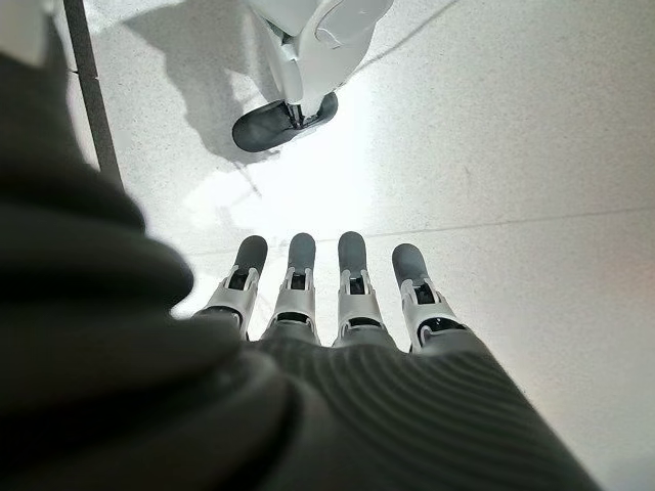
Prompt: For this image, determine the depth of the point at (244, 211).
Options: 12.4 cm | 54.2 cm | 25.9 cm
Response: 54.2 cm

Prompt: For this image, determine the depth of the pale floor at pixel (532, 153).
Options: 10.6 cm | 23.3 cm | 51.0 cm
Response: 51.0 cm

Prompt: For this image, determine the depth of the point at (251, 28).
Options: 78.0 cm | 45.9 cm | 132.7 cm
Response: 45.9 cm

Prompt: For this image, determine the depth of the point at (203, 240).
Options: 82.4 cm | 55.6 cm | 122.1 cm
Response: 55.6 cm

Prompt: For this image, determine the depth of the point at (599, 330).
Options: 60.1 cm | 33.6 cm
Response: 60.1 cm

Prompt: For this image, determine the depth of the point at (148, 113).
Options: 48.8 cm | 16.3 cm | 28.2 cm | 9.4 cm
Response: 48.8 cm

